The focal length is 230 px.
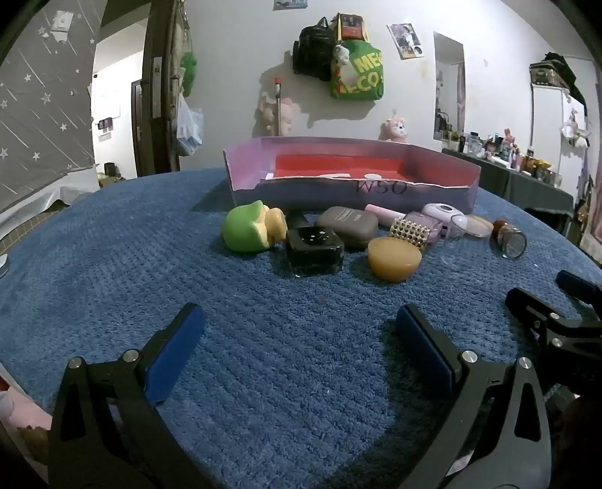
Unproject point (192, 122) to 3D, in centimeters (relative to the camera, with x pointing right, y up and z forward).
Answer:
(-47.9, 52.6, 86.3)

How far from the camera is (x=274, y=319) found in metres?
0.115

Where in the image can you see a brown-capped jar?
(512, 239)

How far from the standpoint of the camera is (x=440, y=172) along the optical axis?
0.327 m

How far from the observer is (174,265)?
15.4 centimetres

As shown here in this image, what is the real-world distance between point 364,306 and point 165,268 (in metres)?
0.139

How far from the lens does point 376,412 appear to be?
0.068 meters

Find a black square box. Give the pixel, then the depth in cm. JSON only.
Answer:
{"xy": [314, 250], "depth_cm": 14.1}

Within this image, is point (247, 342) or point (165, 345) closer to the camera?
point (165, 345)

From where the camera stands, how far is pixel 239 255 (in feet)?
0.554

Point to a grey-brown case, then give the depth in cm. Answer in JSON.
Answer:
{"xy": [348, 226], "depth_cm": 17.5}

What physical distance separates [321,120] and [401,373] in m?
1.457

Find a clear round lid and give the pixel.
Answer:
(472, 226)

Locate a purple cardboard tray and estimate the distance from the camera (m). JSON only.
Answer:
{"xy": [376, 188], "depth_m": 0.228}

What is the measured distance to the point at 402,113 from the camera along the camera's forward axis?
1.268m

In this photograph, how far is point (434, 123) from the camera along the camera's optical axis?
128.7 centimetres

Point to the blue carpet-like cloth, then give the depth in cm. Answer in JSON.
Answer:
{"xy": [113, 263], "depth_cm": 15.0}

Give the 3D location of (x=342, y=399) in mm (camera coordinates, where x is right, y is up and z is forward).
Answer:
(17, -63, 75)

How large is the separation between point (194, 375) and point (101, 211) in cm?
34.3

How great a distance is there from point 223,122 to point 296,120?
1.513 feet

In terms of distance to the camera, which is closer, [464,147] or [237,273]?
[237,273]

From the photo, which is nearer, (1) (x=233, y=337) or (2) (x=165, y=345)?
(2) (x=165, y=345)

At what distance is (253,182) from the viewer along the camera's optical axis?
0.359 metres
